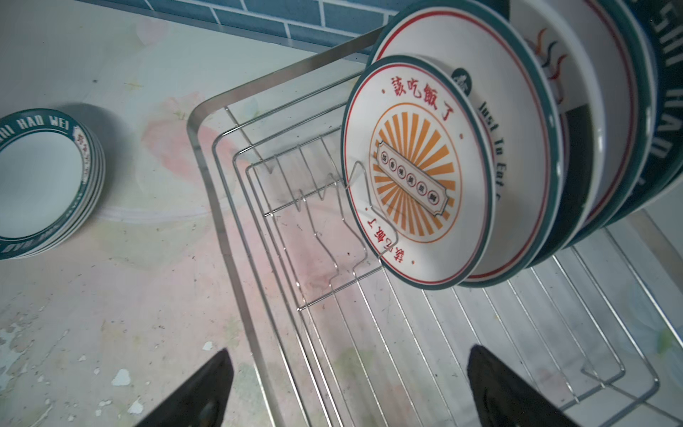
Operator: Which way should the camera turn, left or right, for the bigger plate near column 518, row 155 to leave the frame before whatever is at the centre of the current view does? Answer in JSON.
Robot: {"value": "left"}
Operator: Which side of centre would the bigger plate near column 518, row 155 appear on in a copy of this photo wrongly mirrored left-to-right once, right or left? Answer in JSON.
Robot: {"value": "left"}
